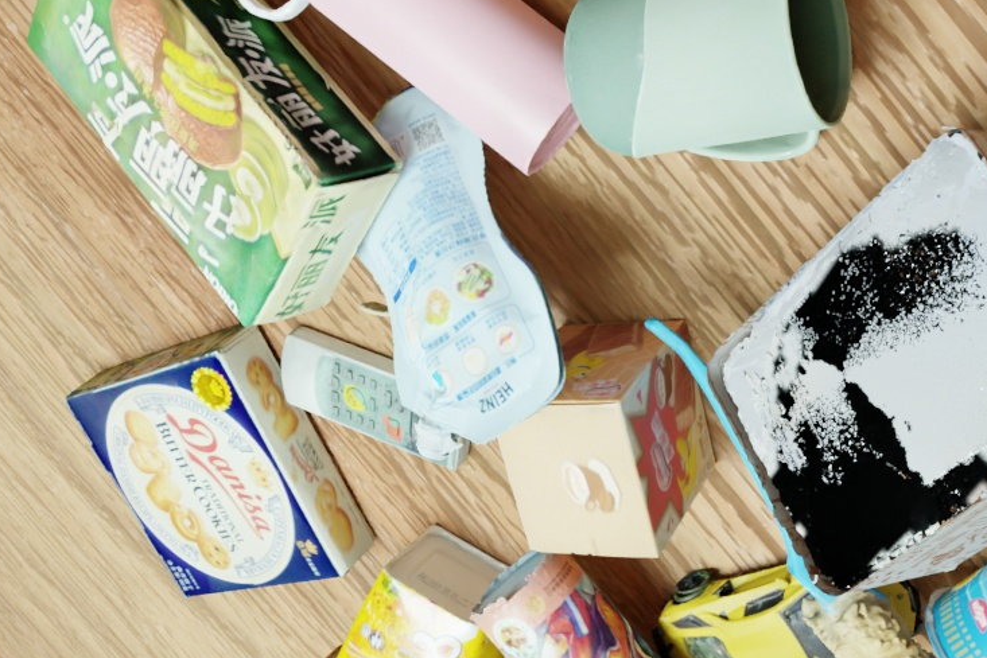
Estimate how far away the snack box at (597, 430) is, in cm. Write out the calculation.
Edges: (606, 323), (606, 556)
Actual size: about 12.5 cm
Apparent size = 556 - 323 = 233 px
Focal length: about 1240 px
Depth = focal length * actual size / apparent size = 1240 * 12.5 / 233 = 66.5 cm
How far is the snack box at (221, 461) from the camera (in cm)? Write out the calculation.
Edges: (152, 351), (283, 584)
Actual size: about 19.1 cm
Apparent size = sqrt((283 - 152)^2 + (584 - 351)^2) = 267 px
Depth = focal length * actual size / apparent size = 1240 * 19.1 / 267 = 88.7 cm
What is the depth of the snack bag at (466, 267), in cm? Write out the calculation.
Edges: (398, 94), (499, 437)
Actual size: about 18.6 cm
Apparent size = sqrt((499 - 398)^2 + (437 - 94)^2) = 358 px
Depth = focal length * actual size / apparent size = 1240 * 18.6 / 358 = 64.4 cm
